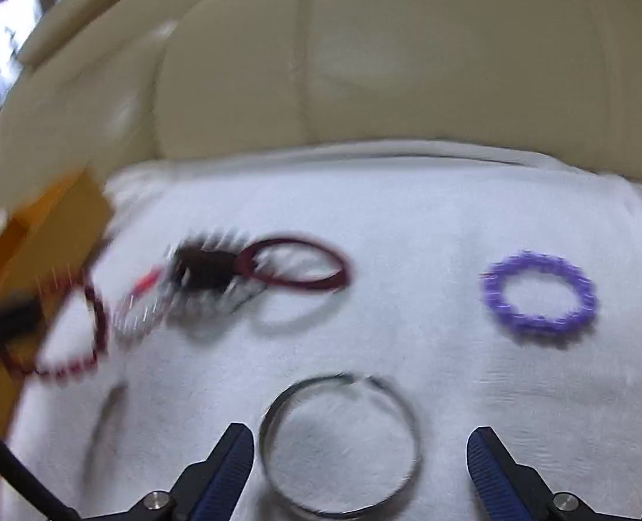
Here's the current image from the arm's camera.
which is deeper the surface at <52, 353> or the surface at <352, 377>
I think the surface at <52, 353>.

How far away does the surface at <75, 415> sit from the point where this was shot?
0.154 m, roughly.

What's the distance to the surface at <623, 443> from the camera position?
Looks like 0.086 m.

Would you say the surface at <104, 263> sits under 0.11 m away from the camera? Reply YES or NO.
NO

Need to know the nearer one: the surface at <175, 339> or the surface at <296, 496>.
The surface at <296, 496> is the nearer one.

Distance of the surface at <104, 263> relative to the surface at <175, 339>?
It comes to 0.141 m.

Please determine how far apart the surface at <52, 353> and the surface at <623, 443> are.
Best guess: 0.331 m.

